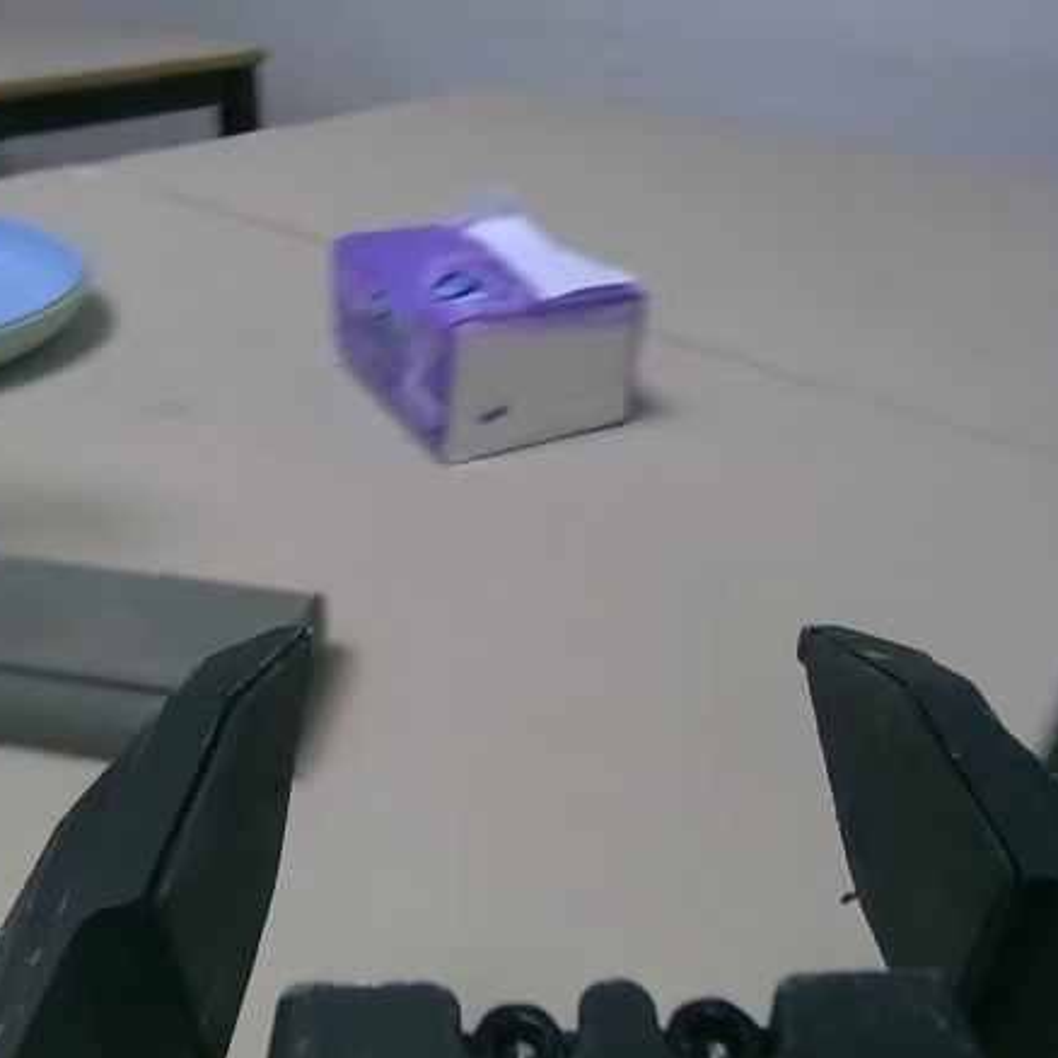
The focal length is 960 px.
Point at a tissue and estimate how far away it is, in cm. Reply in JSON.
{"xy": [498, 339], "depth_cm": 37.5}
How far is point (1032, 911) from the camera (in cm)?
7.7
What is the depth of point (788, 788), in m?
0.25
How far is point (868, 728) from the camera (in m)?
0.11
